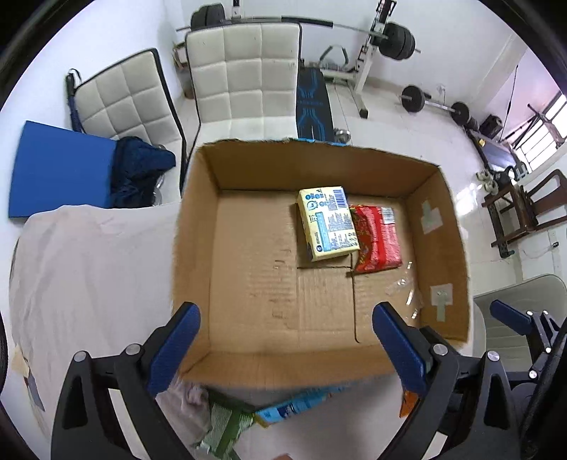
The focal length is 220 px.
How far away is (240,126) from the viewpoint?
0.778 m

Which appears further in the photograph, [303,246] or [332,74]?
[332,74]

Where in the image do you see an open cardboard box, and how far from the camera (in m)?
[198, 226], 0.246 m

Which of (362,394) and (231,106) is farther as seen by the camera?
(231,106)

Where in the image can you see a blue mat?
(60, 169)

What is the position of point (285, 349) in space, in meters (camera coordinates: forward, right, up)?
(0.265, 0.000, -0.151)

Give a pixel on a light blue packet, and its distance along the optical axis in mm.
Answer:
[293,404], 223 mm

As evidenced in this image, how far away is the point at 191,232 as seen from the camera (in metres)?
0.224

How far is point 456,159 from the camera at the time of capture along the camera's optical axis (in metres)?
1.402

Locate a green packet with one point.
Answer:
(226, 420)

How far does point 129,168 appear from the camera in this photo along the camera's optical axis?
0.565m

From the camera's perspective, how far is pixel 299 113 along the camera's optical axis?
1147mm

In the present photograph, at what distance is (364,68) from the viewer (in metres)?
1.187

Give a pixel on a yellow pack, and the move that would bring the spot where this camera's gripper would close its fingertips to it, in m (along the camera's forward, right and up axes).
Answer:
(327,223), offset (0.151, 0.056, 0.055)

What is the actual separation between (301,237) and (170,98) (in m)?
0.711

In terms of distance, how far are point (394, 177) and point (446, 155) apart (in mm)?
1775

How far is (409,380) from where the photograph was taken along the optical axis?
6.2cm

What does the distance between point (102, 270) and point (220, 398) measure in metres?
0.279

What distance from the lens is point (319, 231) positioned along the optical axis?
278mm

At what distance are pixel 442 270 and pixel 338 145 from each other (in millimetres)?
231

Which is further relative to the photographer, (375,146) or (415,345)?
(375,146)

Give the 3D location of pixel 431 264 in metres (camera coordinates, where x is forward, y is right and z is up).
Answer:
(0.278, 0.227, -0.041)

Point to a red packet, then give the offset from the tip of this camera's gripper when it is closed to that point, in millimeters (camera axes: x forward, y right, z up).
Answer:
(377, 238), offset (158, 132, 34)
